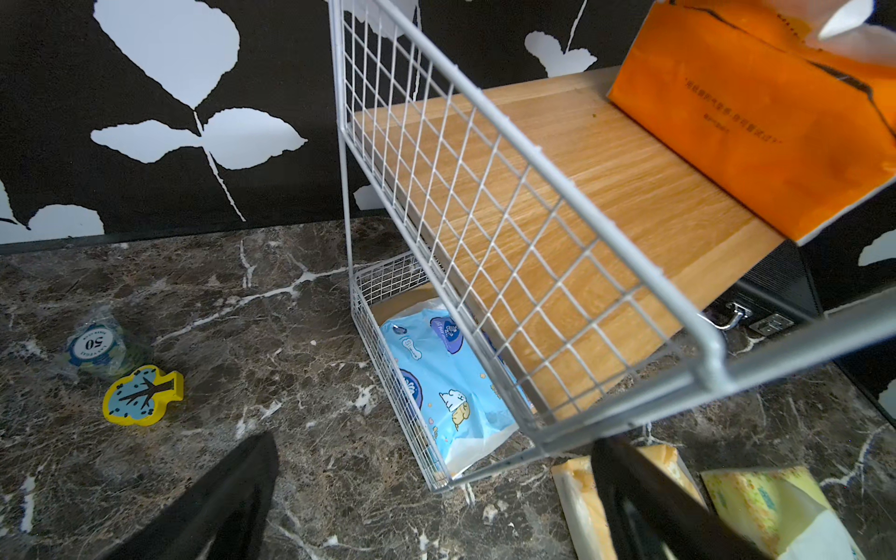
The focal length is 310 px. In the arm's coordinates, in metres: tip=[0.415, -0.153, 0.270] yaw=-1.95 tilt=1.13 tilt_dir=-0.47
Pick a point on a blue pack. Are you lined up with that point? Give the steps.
Blue pack: at (471, 423)
Where the gripper would land if lowered vertically: (387, 502)
Offset right in the image ≈ 0.066 m
Offset up in the image ≈ 0.053 m
Image right, in the arm's axes = (cos(yaw), sin(yaw)) = (cos(-1.95), sin(-1.95)) = (-0.370, -0.929)
Image up, in the arm's axes = (-sin(yaw), cos(yaw)) = (0.929, -0.370)
Move = offset right × image right + offset up × image up = 0.066 × (-0.370, -0.929) + 0.053 × (0.929, -0.370) = (0.025, -0.081) m
Goal = tip + move = (0.415, -0.153) + (0.025, -0.081) = (0.440, -0.234) m
Distance to move = √(0.025² + (-0.081)²) = 0.085 m
Lined up (within 0.02 m)? 0.085 ≥ 0.02, so no
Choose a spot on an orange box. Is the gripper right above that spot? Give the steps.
Orange box: at (776, 113)
Where the gripper would land if lowered vertically: (387, 502)
Offset right in the image ≈ 0.178 m
Offset up in the image ≈ 0.151 m
Image right, in the arm's axes = (cos(yaw), sin(yaw)) = (cos(-1.95), sin(-1.95)) = (-0.370, -0.929)
Image up, in the arm's axes = (-sin(yaw), cos(yaw)) = (0.929, -0.370)
Move = offset right × image right + offset up × image up = 0.178 × (-0.370, -0.929) + 0.151 × (0.929, -0.370) = (0.074, -0.221) m
Goal = tip + move = (0.415, -0.153) + (0.074, -0.221) = (0.489, -0.374) m
Distance to move = √(0.074² + (-0.221)²) = 0.233 m
Lined up (within 0.02 m)? 0.233 ≥ 0.02, so no
